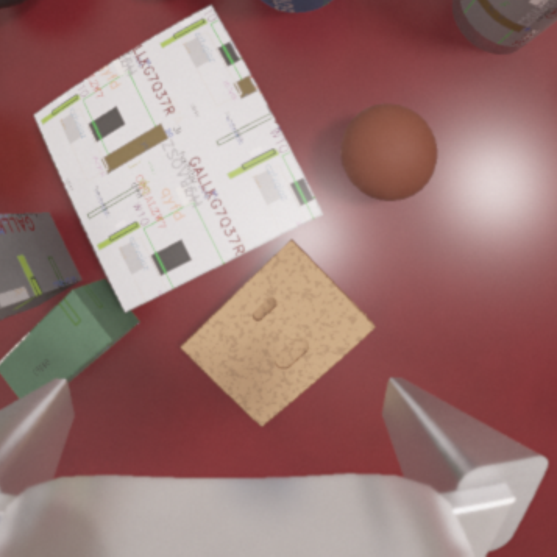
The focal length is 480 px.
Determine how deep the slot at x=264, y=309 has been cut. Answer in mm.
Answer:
5 millimetres
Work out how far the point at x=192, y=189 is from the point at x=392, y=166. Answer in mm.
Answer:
89 millimetres
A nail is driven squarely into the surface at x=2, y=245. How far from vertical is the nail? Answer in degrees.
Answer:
90°
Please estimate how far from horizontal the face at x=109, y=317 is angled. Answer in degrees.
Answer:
90°
